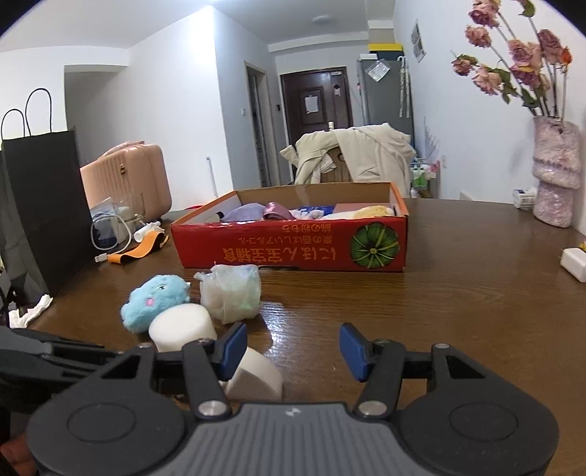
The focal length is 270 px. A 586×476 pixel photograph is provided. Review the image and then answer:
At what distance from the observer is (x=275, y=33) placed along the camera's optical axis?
122.43 inches

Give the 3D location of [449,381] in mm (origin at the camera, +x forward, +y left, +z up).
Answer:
(61, -42, -32)

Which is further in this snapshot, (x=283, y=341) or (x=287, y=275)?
(x=287, y=275)

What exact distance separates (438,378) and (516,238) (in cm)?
46.7

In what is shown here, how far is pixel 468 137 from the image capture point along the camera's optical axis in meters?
1.077

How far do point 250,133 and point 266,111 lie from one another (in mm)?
884

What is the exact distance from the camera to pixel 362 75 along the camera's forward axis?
2.390m

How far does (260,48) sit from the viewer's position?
3.294 m

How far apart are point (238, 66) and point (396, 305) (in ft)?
11.878

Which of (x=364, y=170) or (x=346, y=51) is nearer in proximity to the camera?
(x=364, y=170)

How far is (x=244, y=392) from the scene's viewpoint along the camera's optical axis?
151 mm

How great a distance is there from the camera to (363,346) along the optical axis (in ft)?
0.334

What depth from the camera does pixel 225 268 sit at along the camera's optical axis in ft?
0.867

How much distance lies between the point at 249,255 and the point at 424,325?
235 millimetres

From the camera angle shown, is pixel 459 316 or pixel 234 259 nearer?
pixel 459 316

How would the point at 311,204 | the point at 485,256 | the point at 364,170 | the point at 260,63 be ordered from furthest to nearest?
the point at 260,63, the point at 364,170, the point at 311,204, the point at 485,256

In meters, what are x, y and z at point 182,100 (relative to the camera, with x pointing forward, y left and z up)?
(2.504, 1.279, 1.878)

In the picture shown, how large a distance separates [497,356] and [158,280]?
36.3 cm

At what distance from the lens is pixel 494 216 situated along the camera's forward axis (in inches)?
18.47

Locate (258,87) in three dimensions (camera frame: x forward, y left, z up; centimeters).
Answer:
(359.6, 58.0, 277.7)

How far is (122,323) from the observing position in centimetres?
28.5

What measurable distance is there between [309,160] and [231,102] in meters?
2.244

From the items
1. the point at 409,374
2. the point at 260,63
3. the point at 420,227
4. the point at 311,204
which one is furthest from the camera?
the point at 260,63
